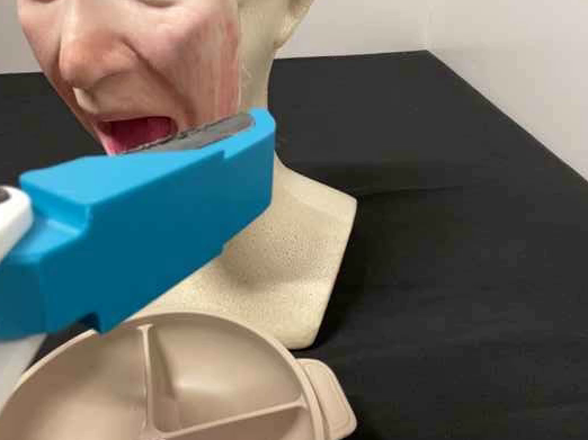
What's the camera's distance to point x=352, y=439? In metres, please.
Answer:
0.314 m.
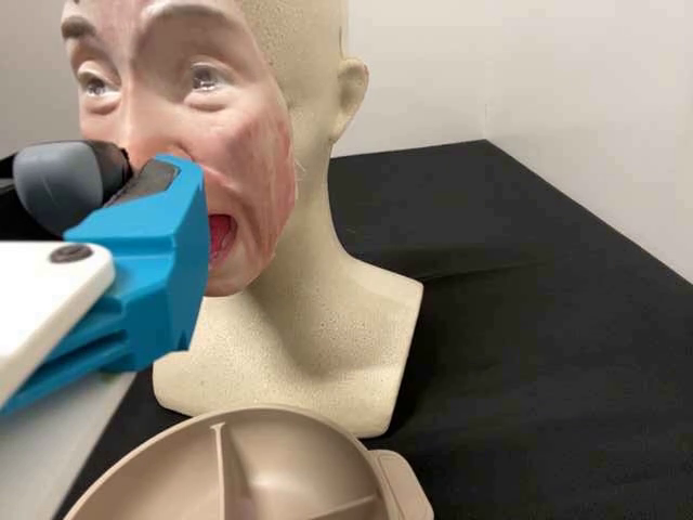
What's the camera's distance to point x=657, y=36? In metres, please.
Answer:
0.495 m.
